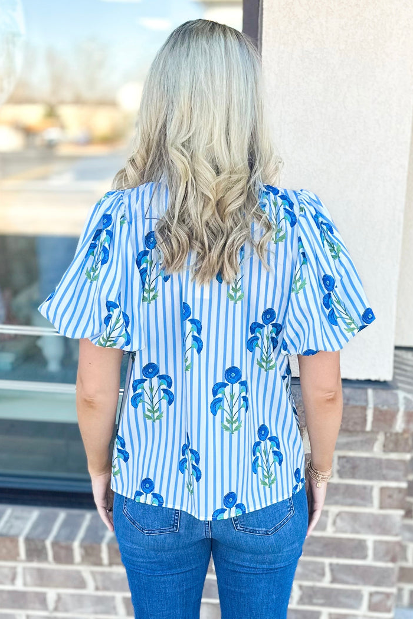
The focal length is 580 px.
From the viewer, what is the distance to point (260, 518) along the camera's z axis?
4.08ft

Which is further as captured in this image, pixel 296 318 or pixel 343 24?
pixel 343 24

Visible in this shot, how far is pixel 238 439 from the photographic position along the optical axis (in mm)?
1219

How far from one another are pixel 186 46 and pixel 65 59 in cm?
283

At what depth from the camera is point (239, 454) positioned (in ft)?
4.02

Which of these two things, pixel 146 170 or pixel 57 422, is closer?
pixel 146 170

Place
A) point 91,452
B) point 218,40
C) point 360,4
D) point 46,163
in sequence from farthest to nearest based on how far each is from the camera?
1. point 46,163
2. point 360,4
3. point 91,452
4. point 218,40

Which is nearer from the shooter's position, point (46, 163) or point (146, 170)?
point (146, 170)

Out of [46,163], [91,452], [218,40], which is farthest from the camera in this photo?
[46,163]

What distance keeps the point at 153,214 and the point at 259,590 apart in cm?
86

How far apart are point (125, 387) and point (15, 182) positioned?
11.5 feet

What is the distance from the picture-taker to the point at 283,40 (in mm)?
1641

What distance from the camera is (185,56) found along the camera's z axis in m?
1.10

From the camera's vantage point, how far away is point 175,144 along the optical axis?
1.09 m

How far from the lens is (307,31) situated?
5.34 ft

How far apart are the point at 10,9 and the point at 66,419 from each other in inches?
65.6

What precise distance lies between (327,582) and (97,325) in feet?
4.71

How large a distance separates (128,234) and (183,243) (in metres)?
0.12

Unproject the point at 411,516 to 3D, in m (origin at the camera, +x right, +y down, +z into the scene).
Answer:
(0.80, 0.81, 2.26)

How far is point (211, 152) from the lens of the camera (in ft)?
3.60

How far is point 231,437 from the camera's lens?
3.99 feet

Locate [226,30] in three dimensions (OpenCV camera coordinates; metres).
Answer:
(0.04, -0.54, 1.12)

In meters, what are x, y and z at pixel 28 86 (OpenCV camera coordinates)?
(-1.08, -1.35, 3.50)
